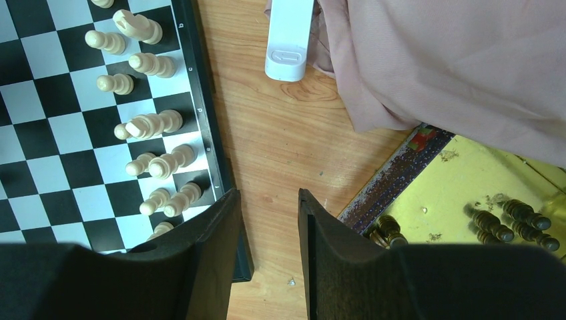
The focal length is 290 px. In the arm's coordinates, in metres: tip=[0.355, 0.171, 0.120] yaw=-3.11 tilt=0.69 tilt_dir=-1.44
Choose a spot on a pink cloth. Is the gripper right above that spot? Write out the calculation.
Pink cloth: at (448, 63)
Spot straight below the gripper: (283, 160)
Gap right in the image ≈ 0.086 m
Gap up in the image ≈ 0.066 m
Image right, in the arm's axes = (cos(yaw), sin(yaw)) = (cos(-3.11), sin(-3.11)) = (-1.000, -0.032)
Image up, in the arm's axes = (-sin(yaw), cos(yaw)) = (0.032, -1.000)
Move = gap right * image right + gap up * image up = 0.086 * (-1.000, -0.032) + 0.066 * (0.032, -1.000) = (-0.084, -0.069) m
Goal = tip + move = (0.355, 0.171) + (-0.084, -0.069) = (0.271, 0.102) m
Length of the move = sqrt((-0.084)^2 + (-0.069)^2) = 0.109 m
Lined up (within 0.02 m)? 0.109 >= 0.02, so no
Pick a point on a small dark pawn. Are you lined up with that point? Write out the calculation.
Small dark pawn: at (517, 209)
Spot straight below the gripper: (283, 160)
Gap right in the image ≈ 0.188 m
Gap up in the image ≈ -0.035 m
Image right, in the arm's axes = (cos(yaw), sin(yaw)) = (cos(-3.11), sin(-3.11)) = (-1.000, -0.032)
Image up, in the arm's axes = (-sin(yaw), cos(yaw)) = (0.032, -1.000)
Move = gap right * image right + gap up * image up = 0.188 * (-1.000, -0.032) + (-0.035) * (0.032, -1.000) = (-0.189, 0.029) m
Goal = tip + move = (0.355, 0.171) + (-0.189, 0.029) = (0.166, 0.200) m
Length of the move = sqrt((-0.189)^2 + 0.029^2) = 0.191 m
Lined up (within 0.02 m)? 0.191 >= 0.02, so no
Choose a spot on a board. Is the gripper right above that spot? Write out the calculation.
Board: at (71, 197)
Spot straight below the gripper: (283, 160)
Gap right in the image ≈ -0.187 m
Gap up in the image ≈ -0.033 m
Image right, in the arm's axes = (cos(yaw), sin(yaw)) = (cos(-3.11), sin(-3.11)) = (-1.000, -0.032)
Image up, in the arm's axes = (-sin(yaw), cos(yaw)) = (0.032, -1.000)
Move = gap right * image right + gap up * image up = -0.187 * (-1.000, -0.032) + (-0.033) * (0.032, -1.000) = (0.186, 0.039) m
Goal = tip + move = (0.355, 0.171) + (0.186, 0.039) = (0.541, 0.210) m
Length of the move = sqrt(0.186^2 + 0.039^2) = 0.190 m
Lined up (within 0.02 m)? 0.190 >= 0.02, so no
